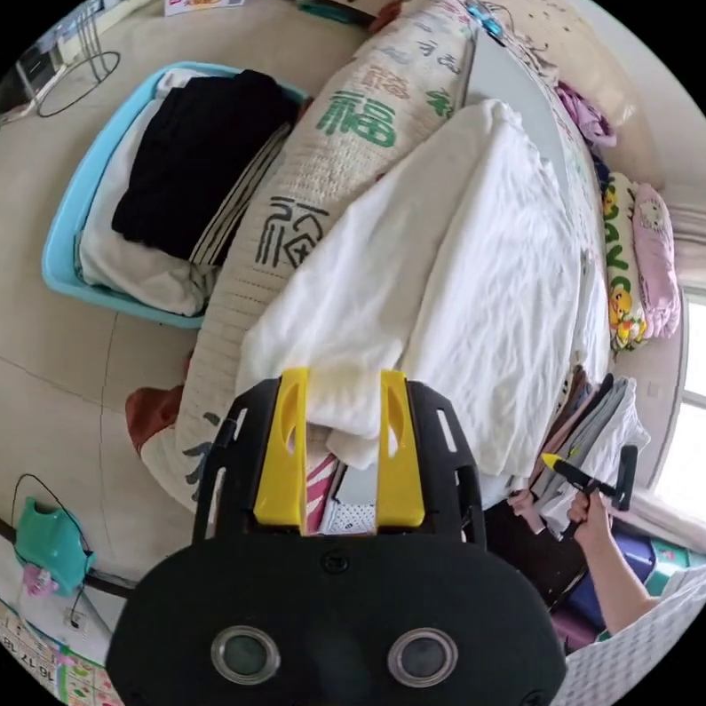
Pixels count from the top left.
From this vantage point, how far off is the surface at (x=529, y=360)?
roughly 15.2 in
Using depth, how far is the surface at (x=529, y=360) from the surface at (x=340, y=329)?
roughly 14.6 in
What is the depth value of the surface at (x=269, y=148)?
roughly 14.8 in
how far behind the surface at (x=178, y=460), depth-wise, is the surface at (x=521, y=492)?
roughly 11.2 in
